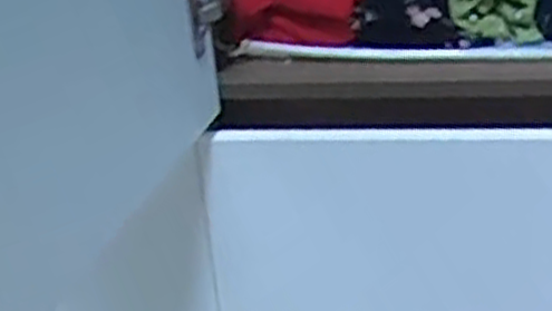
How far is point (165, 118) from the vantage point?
0.912m

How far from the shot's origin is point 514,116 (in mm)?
831

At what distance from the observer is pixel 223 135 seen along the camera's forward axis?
0.856 meters

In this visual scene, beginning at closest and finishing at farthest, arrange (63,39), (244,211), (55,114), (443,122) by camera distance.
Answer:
(63,39) < (55,114) < (443,122) < (244,211)

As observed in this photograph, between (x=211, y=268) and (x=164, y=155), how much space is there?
0.146m

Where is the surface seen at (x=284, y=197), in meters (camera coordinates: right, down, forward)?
(0.010, 0.047, 0.995)

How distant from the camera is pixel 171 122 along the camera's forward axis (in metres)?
0.924

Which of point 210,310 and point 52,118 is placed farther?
point 210,310

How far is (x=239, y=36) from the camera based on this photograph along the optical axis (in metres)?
0.857

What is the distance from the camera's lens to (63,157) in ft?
2.560

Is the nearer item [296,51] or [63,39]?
[63,39]

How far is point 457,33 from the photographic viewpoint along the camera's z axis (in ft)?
2.844

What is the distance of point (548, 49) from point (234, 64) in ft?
1.009

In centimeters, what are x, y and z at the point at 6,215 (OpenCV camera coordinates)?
(-23.3, 5.2, 78.9)

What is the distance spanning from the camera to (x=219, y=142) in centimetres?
85.7

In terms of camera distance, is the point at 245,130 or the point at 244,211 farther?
the point at 244,211

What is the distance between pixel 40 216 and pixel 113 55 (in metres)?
0.186

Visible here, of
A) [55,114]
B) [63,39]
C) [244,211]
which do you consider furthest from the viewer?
[244,211]

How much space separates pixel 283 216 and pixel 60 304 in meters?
0.256

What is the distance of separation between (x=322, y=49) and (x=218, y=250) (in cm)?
24.7

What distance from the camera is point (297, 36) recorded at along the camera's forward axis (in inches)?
34.22

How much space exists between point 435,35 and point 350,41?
84 millimetres

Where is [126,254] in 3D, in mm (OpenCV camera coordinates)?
(-149, 99, 901)
